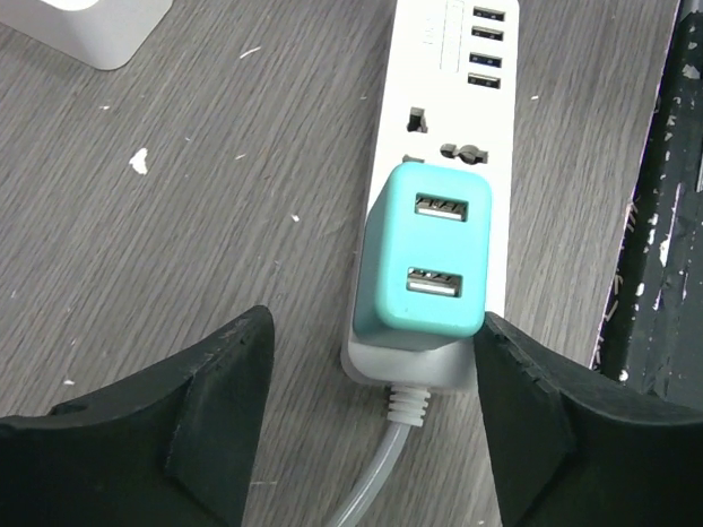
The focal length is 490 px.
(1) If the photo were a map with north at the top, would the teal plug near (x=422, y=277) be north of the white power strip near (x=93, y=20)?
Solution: No
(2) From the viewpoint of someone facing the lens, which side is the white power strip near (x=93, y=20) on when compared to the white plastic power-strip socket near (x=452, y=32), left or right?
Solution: Right
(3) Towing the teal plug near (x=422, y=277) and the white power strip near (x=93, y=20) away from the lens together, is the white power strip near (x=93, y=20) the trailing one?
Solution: No
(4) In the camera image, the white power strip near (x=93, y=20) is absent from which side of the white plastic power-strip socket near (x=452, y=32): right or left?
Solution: Right
